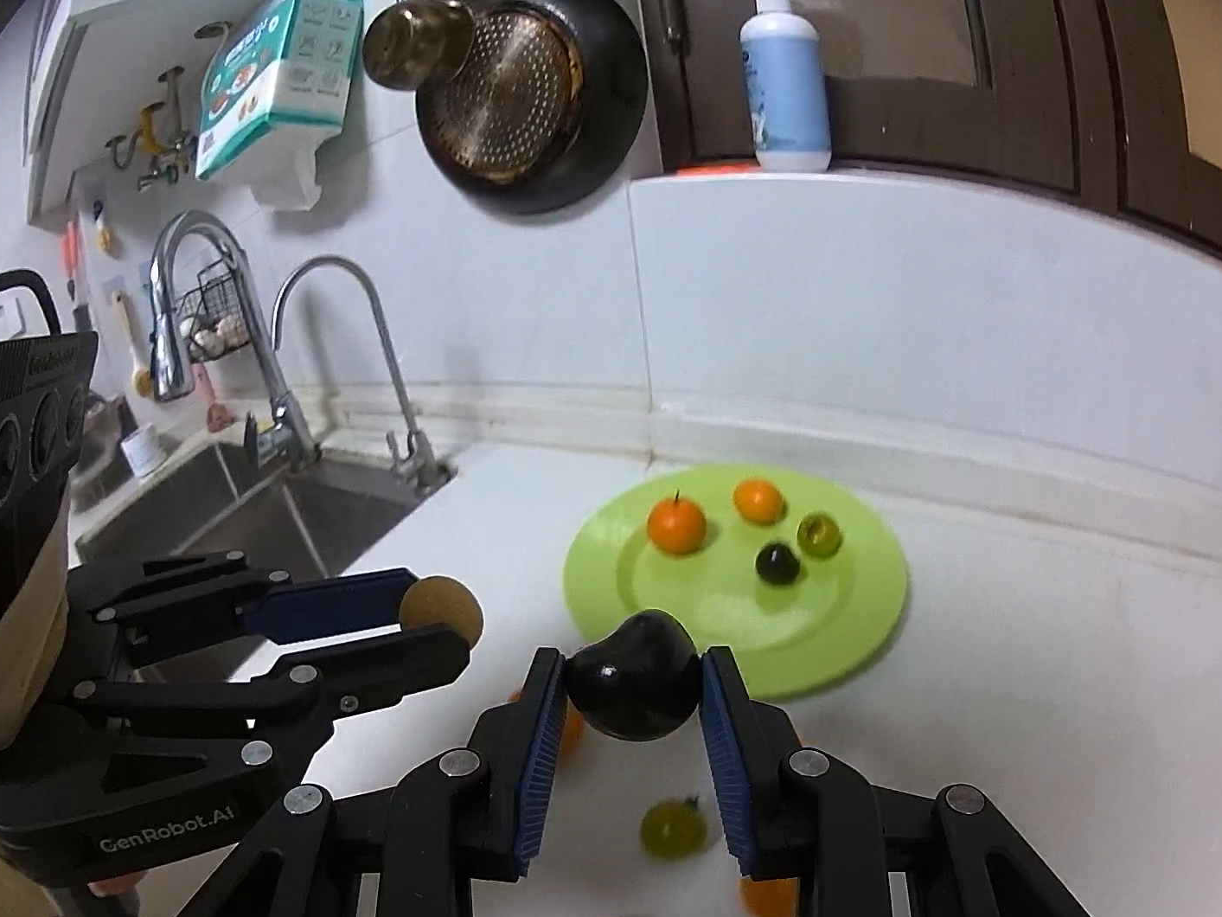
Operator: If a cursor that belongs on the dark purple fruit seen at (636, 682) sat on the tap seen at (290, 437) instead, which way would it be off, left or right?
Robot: left
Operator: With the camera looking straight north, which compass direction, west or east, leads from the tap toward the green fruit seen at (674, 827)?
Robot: east
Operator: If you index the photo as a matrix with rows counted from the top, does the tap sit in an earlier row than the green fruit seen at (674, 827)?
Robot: yes
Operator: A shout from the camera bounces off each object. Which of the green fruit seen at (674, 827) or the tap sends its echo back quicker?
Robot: the green fruit
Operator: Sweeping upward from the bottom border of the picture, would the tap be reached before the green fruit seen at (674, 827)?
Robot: no
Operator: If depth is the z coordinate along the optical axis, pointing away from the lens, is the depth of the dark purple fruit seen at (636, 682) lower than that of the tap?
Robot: yes
